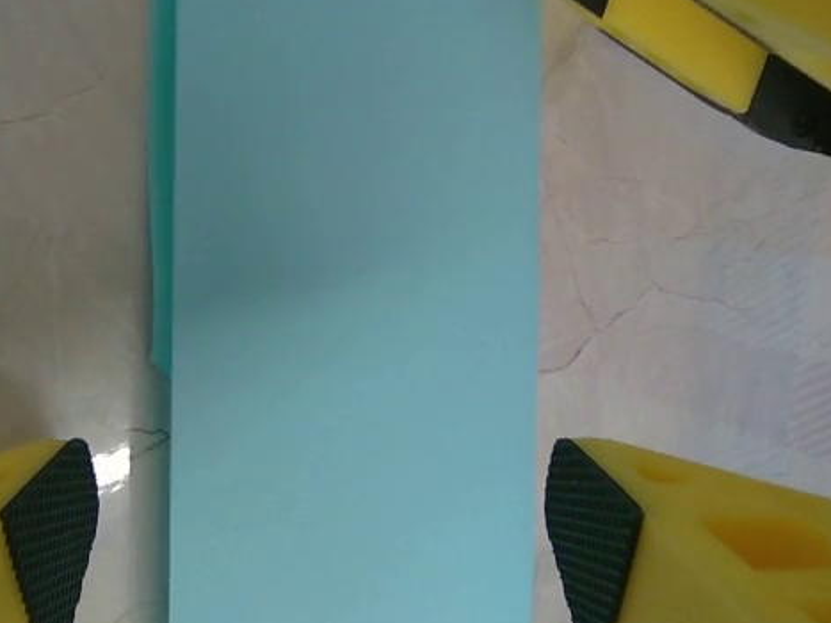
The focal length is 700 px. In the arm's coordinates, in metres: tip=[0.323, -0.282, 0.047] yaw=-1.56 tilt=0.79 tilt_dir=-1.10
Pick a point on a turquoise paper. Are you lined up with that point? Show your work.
Turquoise paper: pixel (353, 497)
Going straight down, the gripper lands at: (204, 412)
Gap right in the picture ≈ 0.035 m
Gap up in the picture ≈ -0.028 m
Picture right, in the arm's axes = (cos(yaw), sin(yaw)) = (cos(-1.56), sin(-1.56)) = (0.011, -1.000)
Picture up, in the arm's axes = (-sin(yaw), cos(yaw)) = (1.000, 0.011)
Move = gap right × picture right + gap up × picture up = 0.035 × (0.011, -1.000) + (-0.028) × (1.000, 0.011) = (-0.028, -0.035) m
New position = tip + move = (0.323, -0.282) + (-0.028, -0.035) = (0.295, -0.317) m
Distance to move = √((-0.028)² + (-0.035)²) = 0.045 m
Lined up (within 0.02 m)? 0.045 ≥ 0.02, so no
